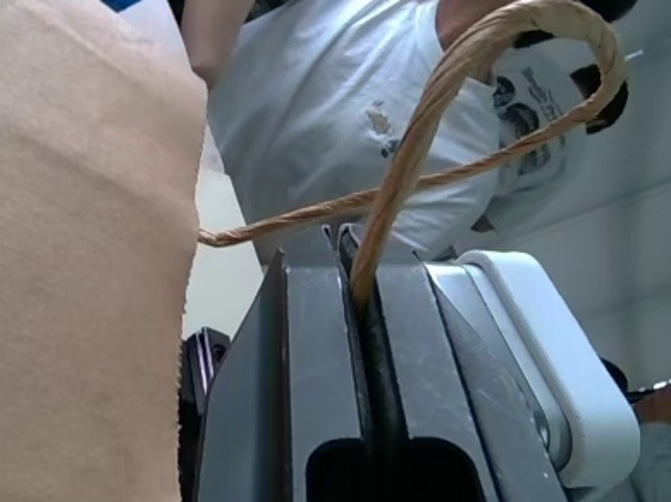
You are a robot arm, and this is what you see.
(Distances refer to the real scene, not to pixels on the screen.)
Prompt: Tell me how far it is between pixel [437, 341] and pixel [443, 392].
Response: 0.7 centimeters

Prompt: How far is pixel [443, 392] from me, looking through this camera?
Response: 6.6 centimeters

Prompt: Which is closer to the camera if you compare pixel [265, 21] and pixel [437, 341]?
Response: pixel [437, 341]

